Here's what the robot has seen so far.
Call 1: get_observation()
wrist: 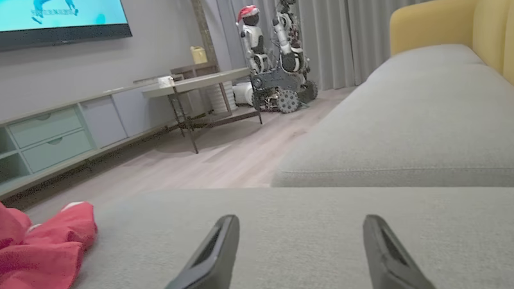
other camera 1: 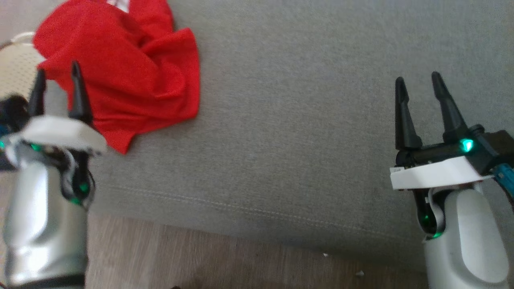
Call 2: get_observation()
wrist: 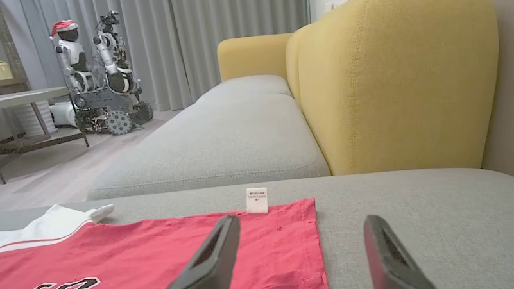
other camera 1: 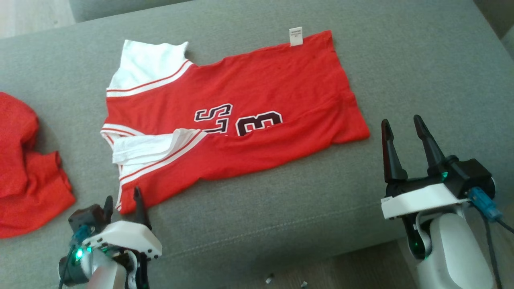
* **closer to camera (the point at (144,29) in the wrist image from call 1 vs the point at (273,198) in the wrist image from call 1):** the point at (273,198) in the wrist image from call 1
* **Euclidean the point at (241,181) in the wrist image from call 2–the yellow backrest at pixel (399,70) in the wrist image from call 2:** 0.39 m
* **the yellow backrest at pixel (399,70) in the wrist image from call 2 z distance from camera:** 0.58 m
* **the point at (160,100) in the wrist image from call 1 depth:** 2.78 m
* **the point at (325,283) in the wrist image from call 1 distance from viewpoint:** 0.23 m
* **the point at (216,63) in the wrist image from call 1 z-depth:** 3.41 m
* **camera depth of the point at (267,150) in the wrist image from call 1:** 1.96 m
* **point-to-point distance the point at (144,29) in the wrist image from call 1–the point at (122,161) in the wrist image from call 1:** 1.32 m
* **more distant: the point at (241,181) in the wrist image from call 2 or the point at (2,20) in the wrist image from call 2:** the point at (2,20) in the wrist image from call 2
